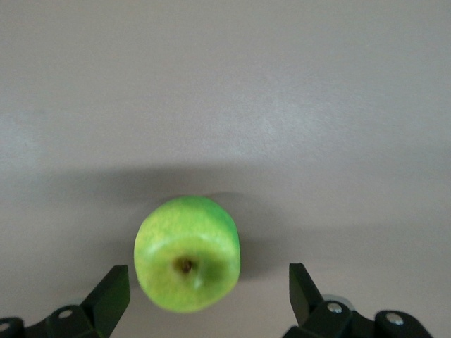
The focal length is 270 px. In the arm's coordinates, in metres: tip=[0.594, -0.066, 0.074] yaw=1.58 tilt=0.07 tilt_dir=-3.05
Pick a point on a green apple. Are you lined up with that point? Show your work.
Green apple: pixel (187, 243)
Going straight down, the gripper lands at: (210, 260)
Error right in the picture ≈ -0.015 m
Error up in the picture ≈ 0.013 m
Picture right, in the arm's axes = (cos(yaw), sin(yaw)) = (cos(1.58), sin(1.58)) = (-0.009, 1.000)
Picture up, in the arm's axes = (-sin(yaw), cos(yaw)) = (-1.000, -0.009)
Move = error right × picture right + error up × picture up = -0.015 × (-0.009, 1.000) + 0.013 × (-1.000, -0.009) = (-0.013, -0.015) m
Target = tip + move = (0.594, -0.066) + (-0.013, -0.015) = (0.581, -0.081) m
Distance to move = √((-0.013)² + (-0.015)²) = 0.01985 m
Lined up (within 0.02 m)? 0.01985 < 0.02, so yes
